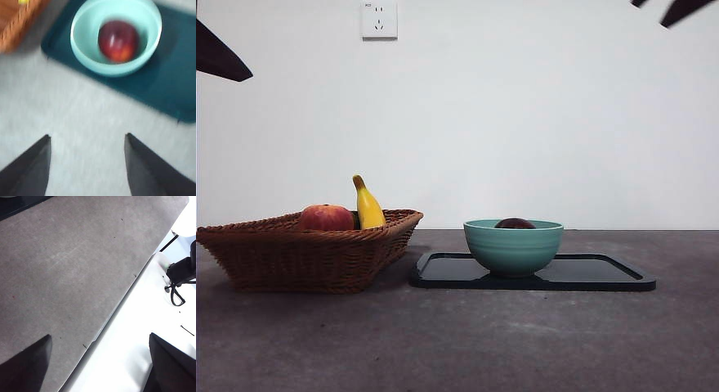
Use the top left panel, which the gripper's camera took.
Counting only the direction the gripper points, the teal bowl seen at (85,50) is ahead of the jaw tips by 26 centimetres.
